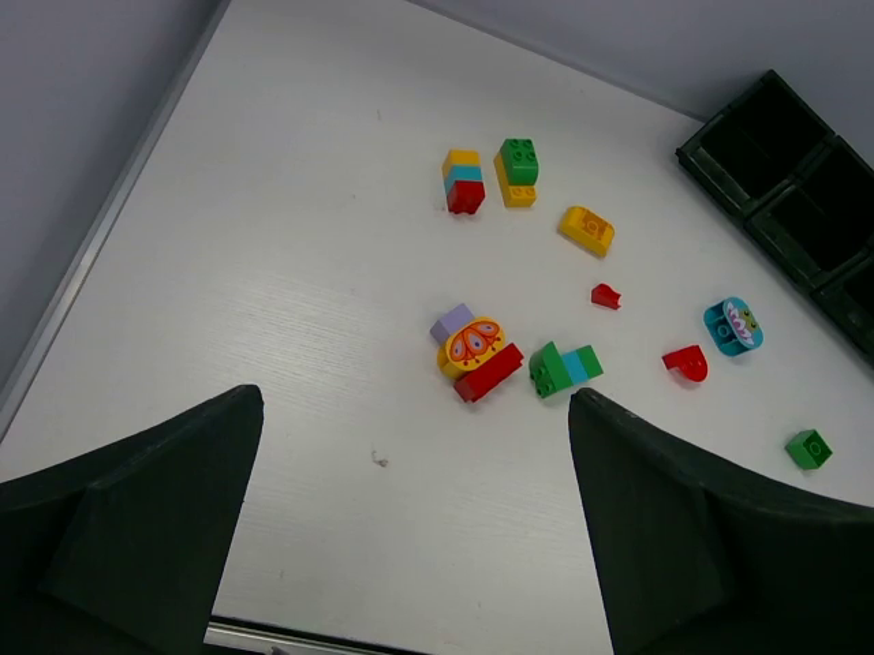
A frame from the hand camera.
Scanning the photo from top to bottom, which of the green brick at (x=516, y=150) or the small red lego at (x=481, y=381) would you reach first? Return JSON.
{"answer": "the green brick"}

With pixel rows counted downward from the top edge, which has the larger row number, the green brick at (x=516, y=150) or the purple block at (x=459, y=317)? Return JSON.
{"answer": "the purple block"}

